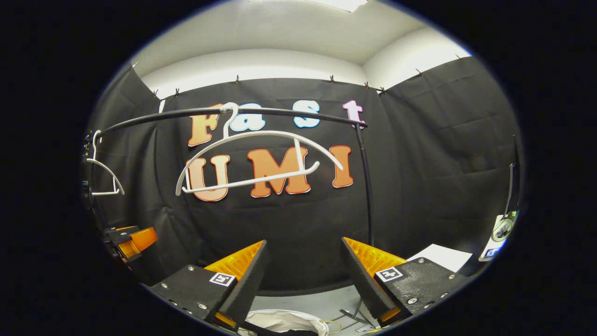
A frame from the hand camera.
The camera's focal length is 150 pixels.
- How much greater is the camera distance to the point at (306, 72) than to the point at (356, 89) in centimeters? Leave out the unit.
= 39.7
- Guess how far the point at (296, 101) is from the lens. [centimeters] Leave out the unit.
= 100.3
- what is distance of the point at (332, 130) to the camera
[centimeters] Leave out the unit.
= 100.8
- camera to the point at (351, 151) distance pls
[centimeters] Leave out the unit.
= 100.9
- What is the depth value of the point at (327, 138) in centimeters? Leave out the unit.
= 99.3
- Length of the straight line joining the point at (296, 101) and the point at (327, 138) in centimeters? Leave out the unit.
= 39.7
